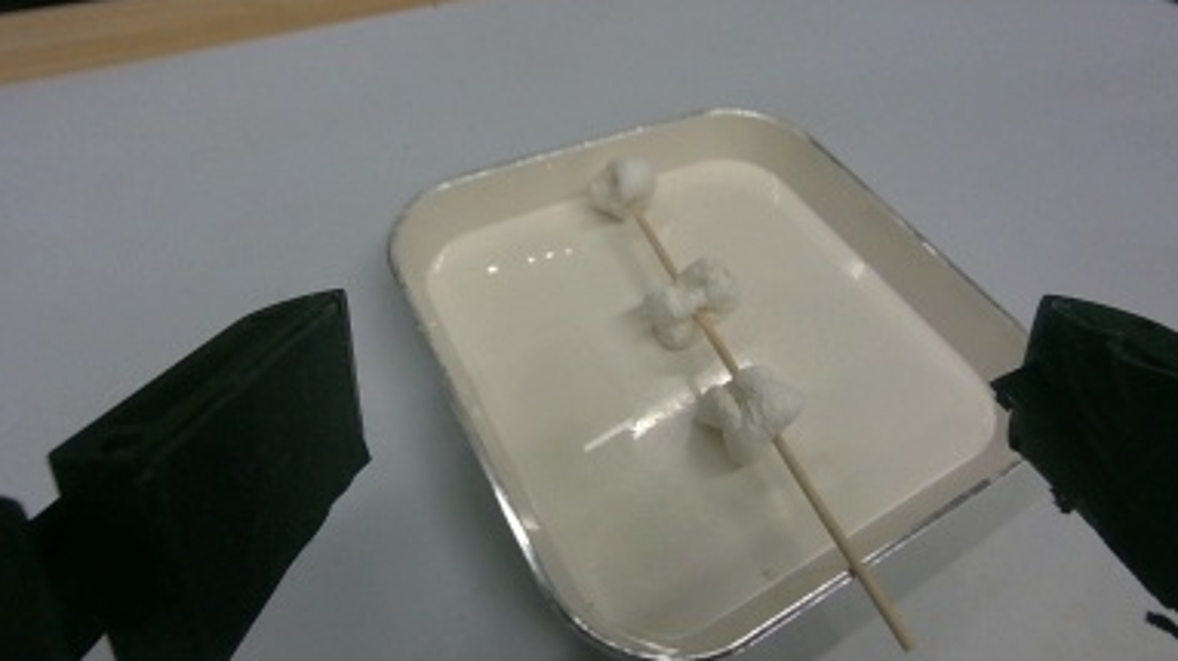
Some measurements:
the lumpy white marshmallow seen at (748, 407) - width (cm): 2.0
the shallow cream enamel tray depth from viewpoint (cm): 15.7
